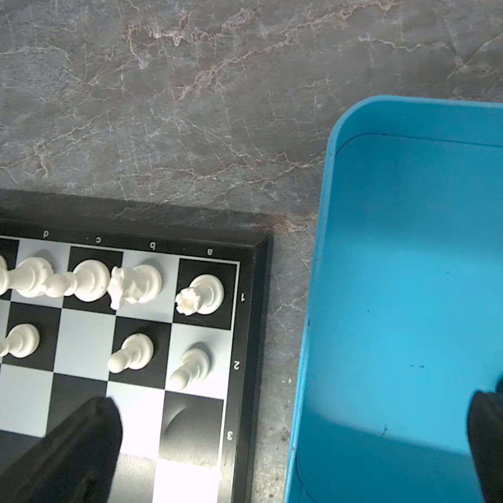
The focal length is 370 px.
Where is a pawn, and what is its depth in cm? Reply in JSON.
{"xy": [135, 352], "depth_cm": 17.9}
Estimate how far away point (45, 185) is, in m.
0.224
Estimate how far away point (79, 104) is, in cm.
22.5
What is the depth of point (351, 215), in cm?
19.6
